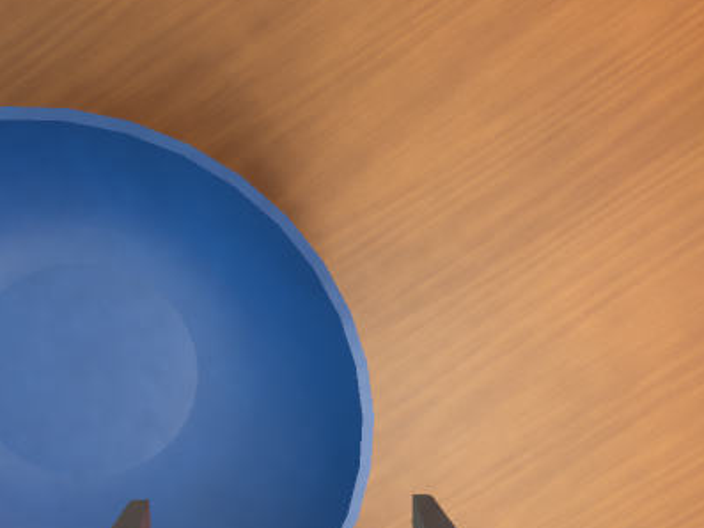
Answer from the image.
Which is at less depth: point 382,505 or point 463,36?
point 463,36
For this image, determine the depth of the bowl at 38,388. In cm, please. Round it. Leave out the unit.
23
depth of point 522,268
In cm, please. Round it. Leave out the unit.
25
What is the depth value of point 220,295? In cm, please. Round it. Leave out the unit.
23
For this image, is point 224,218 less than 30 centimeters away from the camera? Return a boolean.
true
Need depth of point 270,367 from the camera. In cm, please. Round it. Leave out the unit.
23
